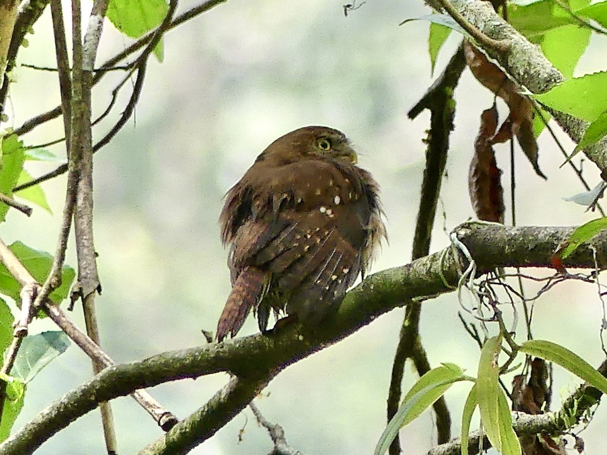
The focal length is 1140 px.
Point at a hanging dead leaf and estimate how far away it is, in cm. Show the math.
Pixel: (511, 99)
Edge pixels: (468, 41), (545, 177)
Size in pixels = √((545 - 468)² + (177 - 41)²) = 156 px
True size ≈ 10.5 cm
Depth = focal length · true size / size in pixels = 1140 · 10.5 / 156 = 76.7 cm
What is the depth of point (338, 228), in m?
0.83
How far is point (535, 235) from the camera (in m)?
0.57
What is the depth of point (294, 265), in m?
0.79
